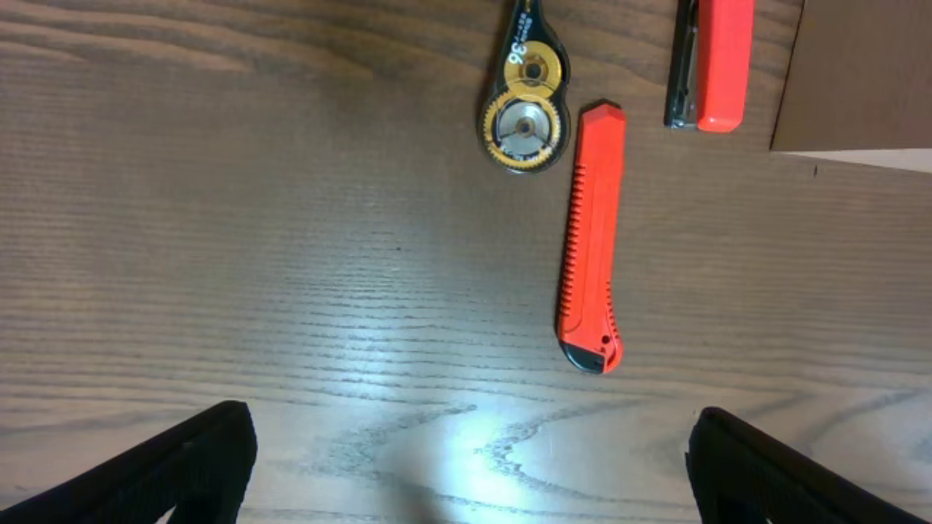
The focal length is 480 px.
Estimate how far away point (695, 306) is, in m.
0.288
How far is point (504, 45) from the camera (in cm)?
23.2
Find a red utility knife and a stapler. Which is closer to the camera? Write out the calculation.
Red utility knife: at (587, 329), depth: about 26.5 cm
Stapler: at (709, 64), depth: about 21.8 cm
Depths: 21.8 < 26.5
Closer: stapler
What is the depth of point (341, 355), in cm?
26.9
